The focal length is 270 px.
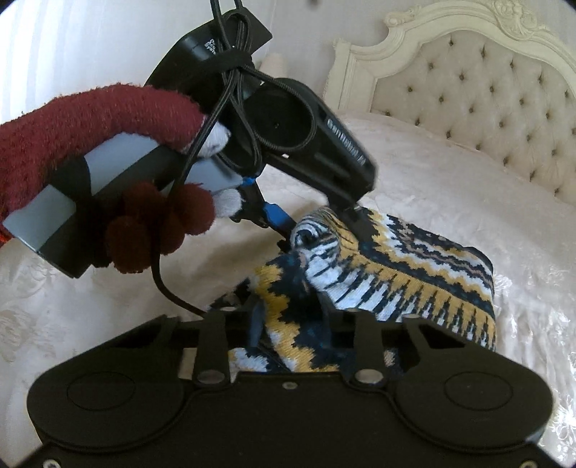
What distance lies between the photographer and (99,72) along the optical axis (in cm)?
71.1

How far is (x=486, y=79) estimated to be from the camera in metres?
0.748

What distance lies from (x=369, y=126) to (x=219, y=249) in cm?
84.4

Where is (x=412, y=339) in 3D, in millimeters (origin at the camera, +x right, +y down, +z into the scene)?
(36, 30, 70)

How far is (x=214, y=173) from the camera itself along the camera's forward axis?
14.2cm

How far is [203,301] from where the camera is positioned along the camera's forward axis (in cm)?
23.1

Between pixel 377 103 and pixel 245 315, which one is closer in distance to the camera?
pixel 245 315

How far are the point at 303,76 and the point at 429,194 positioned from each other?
3.659 ft

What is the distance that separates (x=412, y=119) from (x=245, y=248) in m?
1.087

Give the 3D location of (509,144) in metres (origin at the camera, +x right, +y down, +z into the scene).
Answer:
(0.905, -0.394, 0.793)

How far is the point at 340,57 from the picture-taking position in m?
1.097

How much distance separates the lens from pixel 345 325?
0.305 ft

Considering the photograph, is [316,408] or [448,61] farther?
[448,61]

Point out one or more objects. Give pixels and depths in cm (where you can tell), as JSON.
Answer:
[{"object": "dark red knit glove", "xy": [108, 118]}, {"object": "tufted cream headboard", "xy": [486, 90], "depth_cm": 77.1}, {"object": "black cable", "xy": [163, 289]}, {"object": "garment", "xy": [414, 273]}]

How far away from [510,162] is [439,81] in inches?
18.27

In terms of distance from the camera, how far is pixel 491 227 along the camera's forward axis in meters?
0.421

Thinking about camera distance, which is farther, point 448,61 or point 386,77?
point 386,77

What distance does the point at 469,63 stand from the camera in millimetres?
765
